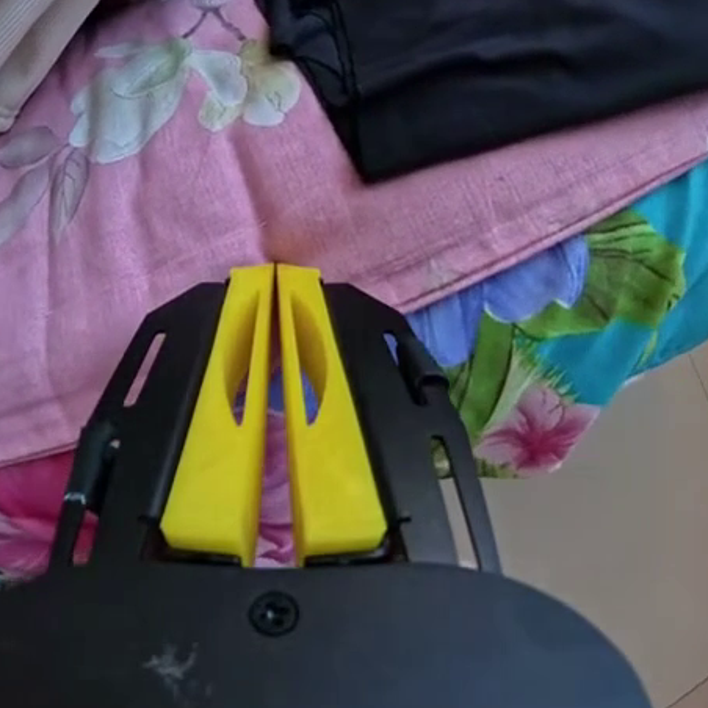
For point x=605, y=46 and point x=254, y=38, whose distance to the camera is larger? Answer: point x=254, y=38
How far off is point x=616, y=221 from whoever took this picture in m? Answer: 0.183
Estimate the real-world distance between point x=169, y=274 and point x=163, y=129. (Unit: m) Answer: 0.088
